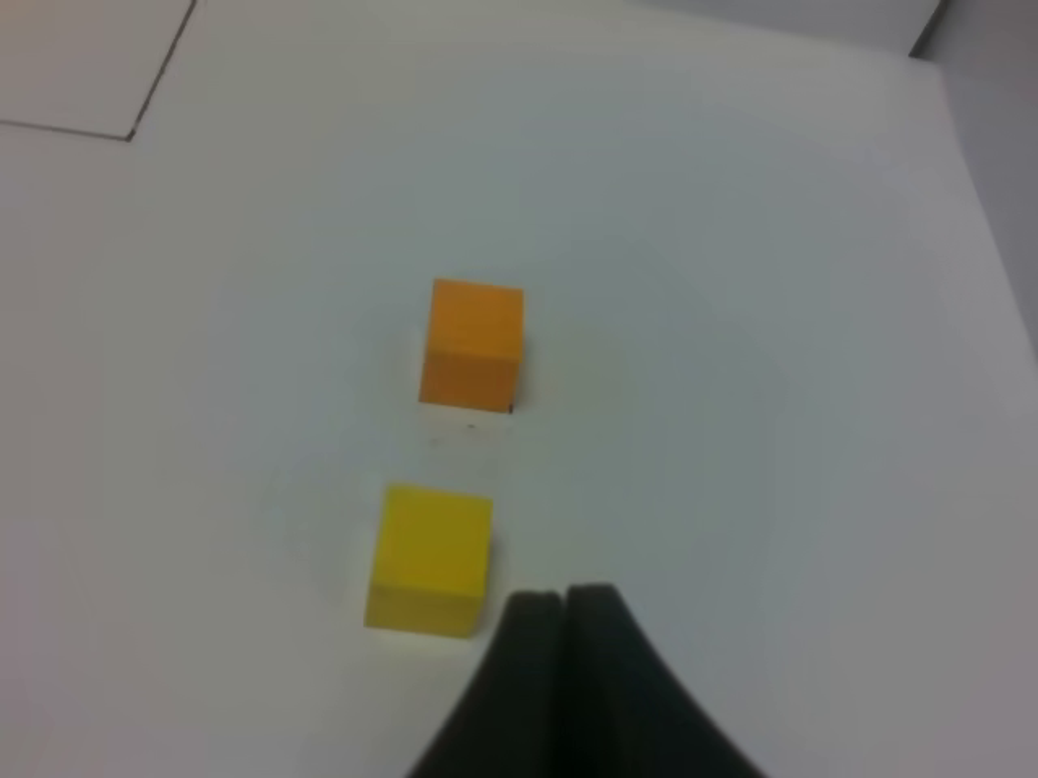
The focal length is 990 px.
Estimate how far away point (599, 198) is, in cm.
55.6
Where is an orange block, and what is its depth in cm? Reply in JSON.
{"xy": [474, 347], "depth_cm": 41.6}
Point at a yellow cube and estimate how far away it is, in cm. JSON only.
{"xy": [427, 587], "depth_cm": 35.2}
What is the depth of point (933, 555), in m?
0.449
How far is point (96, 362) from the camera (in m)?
0.423
